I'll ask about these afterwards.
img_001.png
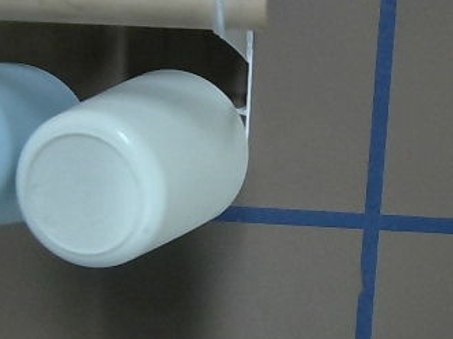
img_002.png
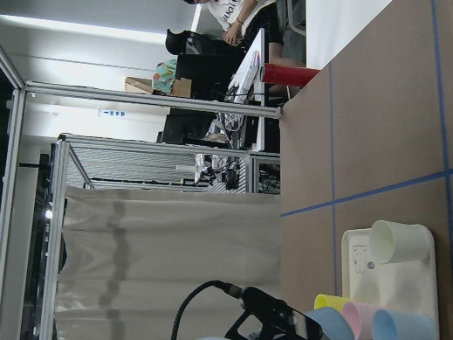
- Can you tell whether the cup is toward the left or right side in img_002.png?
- Right
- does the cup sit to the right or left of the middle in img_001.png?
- Left
